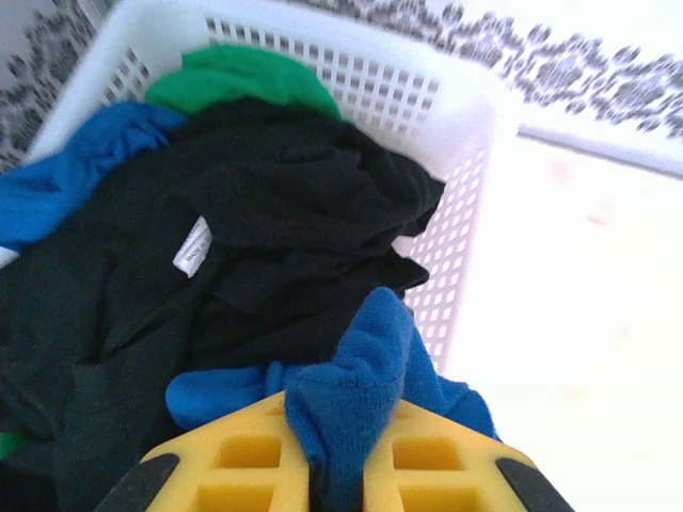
Q1. What depth does the camera see the green shirt seen at (240, 75) at (cm)? A rough figure will do.
A1. ~28 cm

Q2. How far from the black shirt seen at (267, 235) is the spot at (284, 452) (cm)? A rough figure will do.
A2. ~13 cm

Q3. Which is more close to camera, the black shirt seen at (267, 235) or the basket seen at (470, 139)?
A3. the black shirt

Q4. Work out how far the basket seen at (470, 139) is from the spot at (287, 266). Measure in cm. A rough figure will do.
A4. ~17 cm

Q5. Depth reading at the spot at (646, 129) (cm)? A rough figure will do.
A5. ~34 cm

Q6. Please compute the straight-line distance between the green shirt seen at (240, 75) and the spot at (395, 124). Measure in cm. A rough figure will do.
A6. ~12 cm

Q7. What's the depth to the spot at (19, 130) (cm)? A rough figure will do.
A7. ~28 cm

